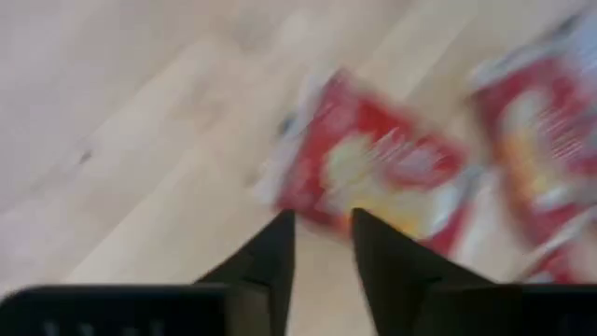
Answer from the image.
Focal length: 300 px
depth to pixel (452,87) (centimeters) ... 26.8
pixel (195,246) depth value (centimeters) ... 19.3
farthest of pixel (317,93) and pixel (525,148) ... pixel (525,148)
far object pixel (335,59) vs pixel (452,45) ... pixel (452,45)
